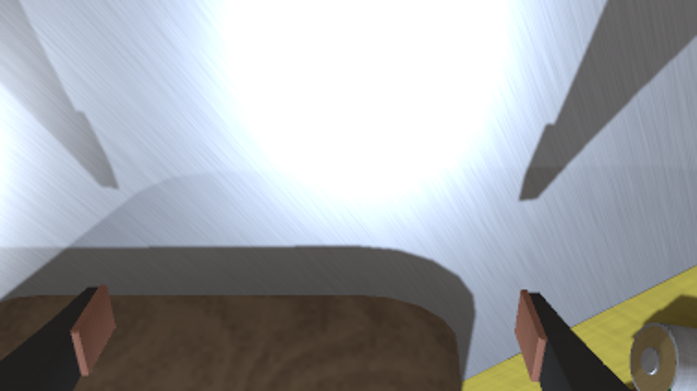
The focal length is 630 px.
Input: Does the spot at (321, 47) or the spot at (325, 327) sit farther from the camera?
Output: The spot at (325, 327)
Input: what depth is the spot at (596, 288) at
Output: ~20.3 cm
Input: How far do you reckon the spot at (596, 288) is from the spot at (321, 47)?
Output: ~12.5 cm
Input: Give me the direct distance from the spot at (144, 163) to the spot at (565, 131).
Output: ~10.9 cm
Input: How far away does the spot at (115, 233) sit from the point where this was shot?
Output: ~19.0 cm
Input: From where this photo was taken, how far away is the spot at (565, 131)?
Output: ~15.4 cm
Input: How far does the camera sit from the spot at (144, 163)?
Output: ~16.7 cm
